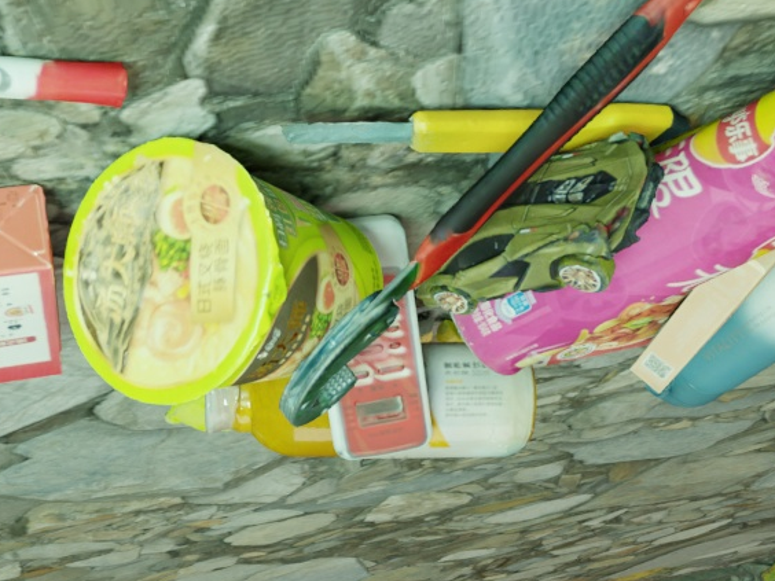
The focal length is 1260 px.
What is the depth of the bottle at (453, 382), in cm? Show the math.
Edge pixels: (200, 402), (535, 400)
Actual size across the line of sight ≈ 19.5 cm
Apparent size = √((535 − 200)² + (402 − 400)²) = 335 px
Distance = focal length × actual size ÷ apparent size = 1260 × 19.5 ÷ 335 = 73.3 cm
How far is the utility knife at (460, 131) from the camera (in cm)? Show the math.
Edge pixels: (287, 139), (689, 121)
Actual size across the line of sight ≈ 18.1 cm
Apparent size = √((689 − 287)² + (139 − 121)²) = 402 px
Distance = focal length × actual size ÷ apparent size = 1260 × 18.1 ÷ 402 = 56.7 cm
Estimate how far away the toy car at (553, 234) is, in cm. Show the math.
Edge pixels: (454, 313), (636, 133)
Actual size across the line of sight ≈ 12.1 cm
Apparent size = √((636 − 454)² + (313 − 133)²) = 256 px
Distance = focal length × actual size ÷ apparent size = 1260 × 12.1 ÷ 256 = 59.6 cm
